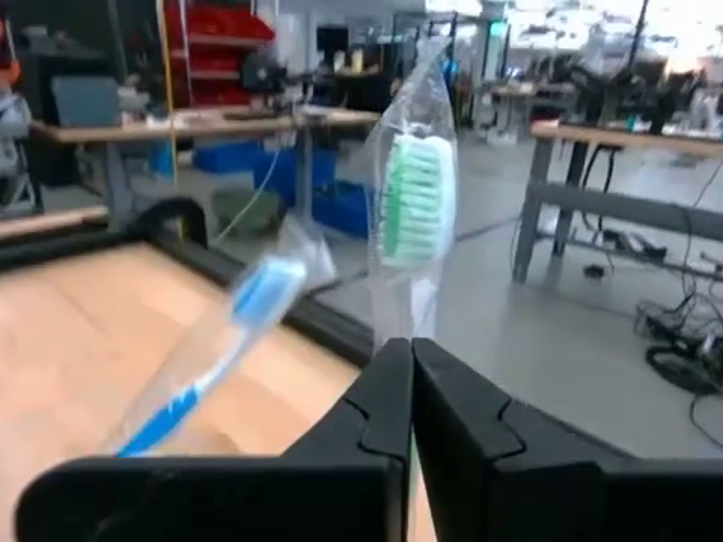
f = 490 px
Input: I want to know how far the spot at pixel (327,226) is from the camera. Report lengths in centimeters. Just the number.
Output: 314.9
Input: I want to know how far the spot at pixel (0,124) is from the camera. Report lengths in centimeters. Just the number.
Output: 169.7
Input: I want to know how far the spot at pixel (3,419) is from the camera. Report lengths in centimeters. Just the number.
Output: 30.6
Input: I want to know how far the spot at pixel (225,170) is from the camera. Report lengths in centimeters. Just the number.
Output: 364.8
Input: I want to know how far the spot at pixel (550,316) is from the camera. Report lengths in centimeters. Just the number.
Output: 225.9
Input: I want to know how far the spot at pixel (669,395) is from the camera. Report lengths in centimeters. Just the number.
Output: 172.9
